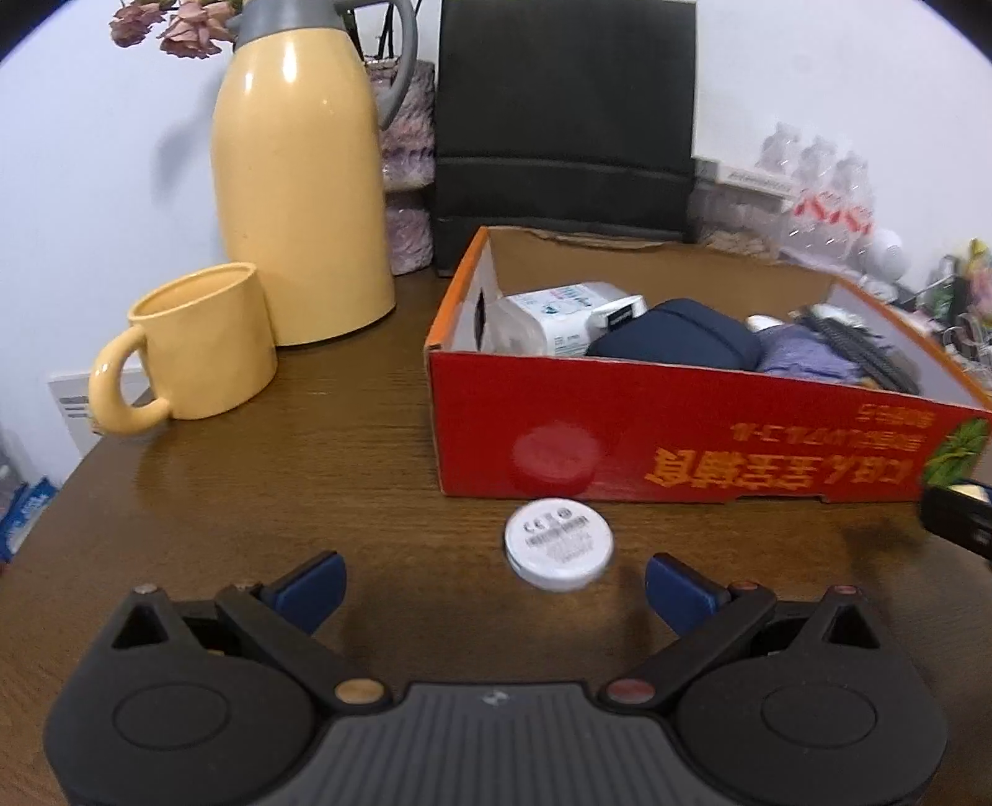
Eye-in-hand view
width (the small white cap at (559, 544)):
0.04 meters
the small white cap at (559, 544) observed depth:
0.17 meters
